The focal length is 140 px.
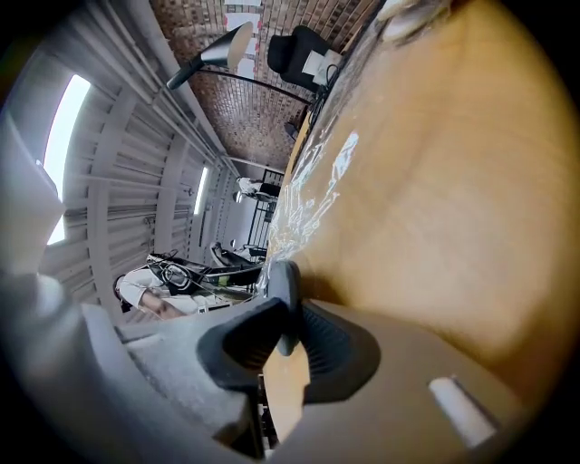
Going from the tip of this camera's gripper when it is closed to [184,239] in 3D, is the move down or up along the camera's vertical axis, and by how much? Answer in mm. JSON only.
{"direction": "down", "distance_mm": 191}

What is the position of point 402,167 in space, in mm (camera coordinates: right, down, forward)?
(79, -46, 76)

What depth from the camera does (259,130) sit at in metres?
2.412

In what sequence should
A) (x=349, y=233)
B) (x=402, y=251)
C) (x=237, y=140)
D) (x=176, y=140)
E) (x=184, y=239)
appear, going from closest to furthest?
(x=402, y=251)
(x=349, y=233)
(x=176, y=140)
(x=237, y=140)
(x=184, y=239)

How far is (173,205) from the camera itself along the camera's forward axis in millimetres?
2292

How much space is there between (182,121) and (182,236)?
3083mm

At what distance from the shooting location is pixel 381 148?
9.5 cm

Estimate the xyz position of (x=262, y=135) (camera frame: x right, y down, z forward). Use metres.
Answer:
(-0.632, -2.092, 2.580)

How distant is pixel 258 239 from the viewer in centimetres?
460.0

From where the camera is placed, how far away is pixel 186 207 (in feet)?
11.061

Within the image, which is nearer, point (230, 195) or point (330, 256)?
point (330, 256)

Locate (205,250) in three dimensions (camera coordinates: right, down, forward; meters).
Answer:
(-3.145, 0.683, 4.496)

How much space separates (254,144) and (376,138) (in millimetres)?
3828

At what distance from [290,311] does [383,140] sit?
16.1cm

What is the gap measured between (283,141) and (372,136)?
3226mm

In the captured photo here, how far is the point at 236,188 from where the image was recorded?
181.68 inches

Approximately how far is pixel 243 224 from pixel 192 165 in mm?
2476

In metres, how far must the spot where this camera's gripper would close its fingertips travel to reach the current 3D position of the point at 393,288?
0.081

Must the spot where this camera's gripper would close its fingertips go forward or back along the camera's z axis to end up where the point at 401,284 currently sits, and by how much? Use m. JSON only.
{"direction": "back", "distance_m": 0.042}

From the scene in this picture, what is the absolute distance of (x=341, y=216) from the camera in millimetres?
140

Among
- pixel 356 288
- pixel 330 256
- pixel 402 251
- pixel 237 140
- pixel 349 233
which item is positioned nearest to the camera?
pixel 402 251

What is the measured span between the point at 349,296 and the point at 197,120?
147.24 inches

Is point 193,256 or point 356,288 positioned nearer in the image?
point 356,288

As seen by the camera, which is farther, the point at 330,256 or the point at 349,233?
the point at 330,256

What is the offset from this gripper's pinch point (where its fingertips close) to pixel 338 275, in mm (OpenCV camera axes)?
(51, -11, 16)

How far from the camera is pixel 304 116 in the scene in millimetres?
901

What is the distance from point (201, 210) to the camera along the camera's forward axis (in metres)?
4.195
